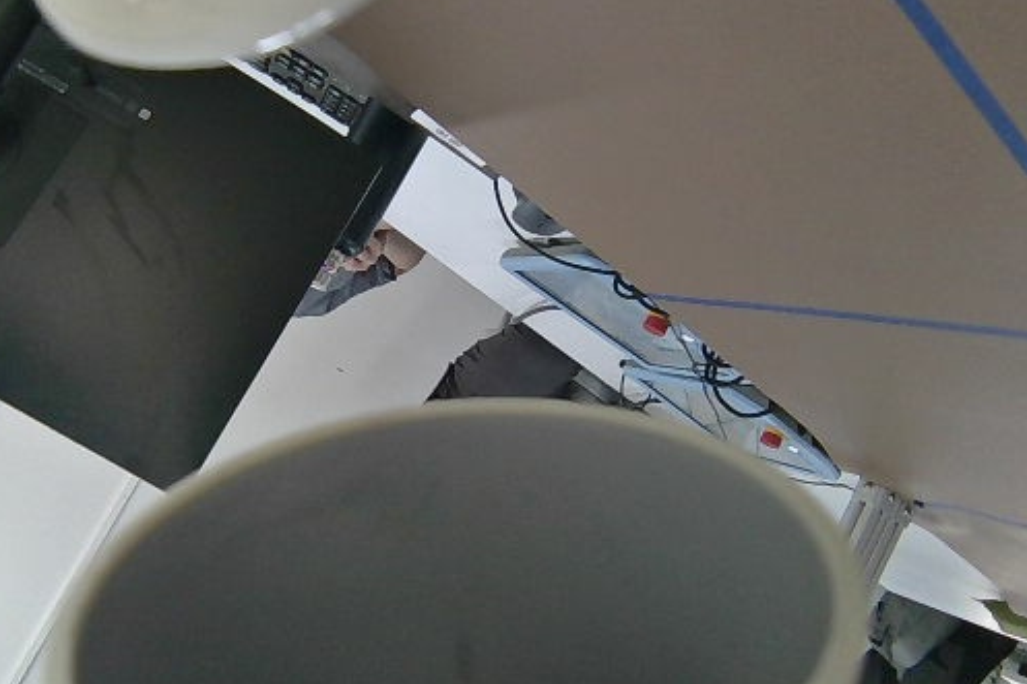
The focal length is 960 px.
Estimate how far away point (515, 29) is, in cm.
54.8
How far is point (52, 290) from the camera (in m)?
0.72
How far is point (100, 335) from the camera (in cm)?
72.3
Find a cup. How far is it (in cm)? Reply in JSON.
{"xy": [465, 635], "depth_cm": 14.7}
